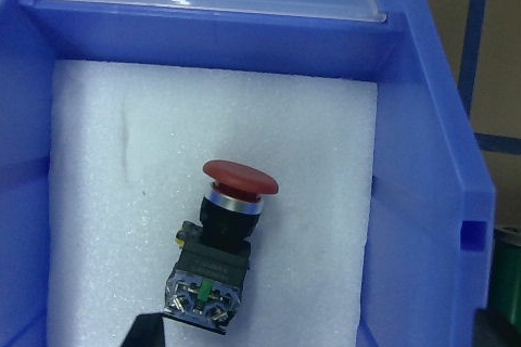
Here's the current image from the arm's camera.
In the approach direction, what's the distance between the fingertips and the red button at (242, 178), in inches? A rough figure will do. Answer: 3in
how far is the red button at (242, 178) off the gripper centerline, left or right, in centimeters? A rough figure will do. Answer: Left by 3cm
